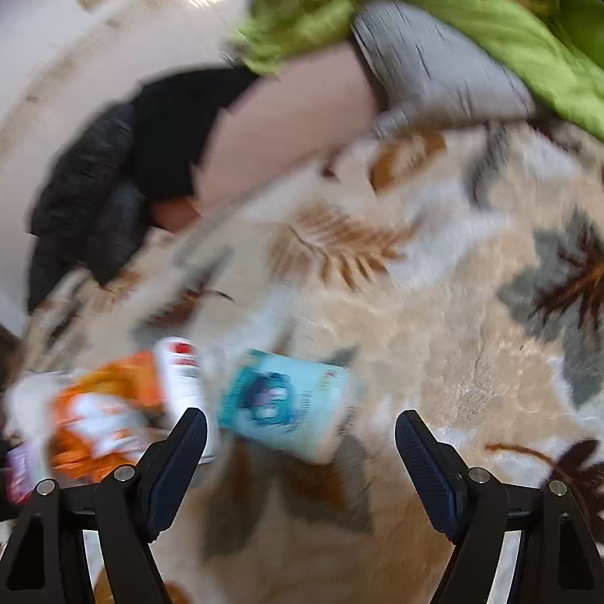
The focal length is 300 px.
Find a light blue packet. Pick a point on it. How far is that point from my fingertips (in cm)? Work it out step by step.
Where the fingertips would meet: pixel (303, 415), depth ≈ 12.9 cm
Light blue packet: pixel (287, 401), depth ≈ 15.8 cm
Ahead = object depth − fingertip depth = 15.8 − 12.9 = 2.9 cm
Right of the fingertips ≈ -0.8 cm
Down from the fingertips ≈ 0.0 cm
Straight-line distance = √(ahead² + right² + down²) = √(2.9² + (-0.8)² + 0.0²) = 3.0 cm
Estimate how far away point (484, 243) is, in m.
0.182
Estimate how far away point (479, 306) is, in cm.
16.2
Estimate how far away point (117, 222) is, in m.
0.420
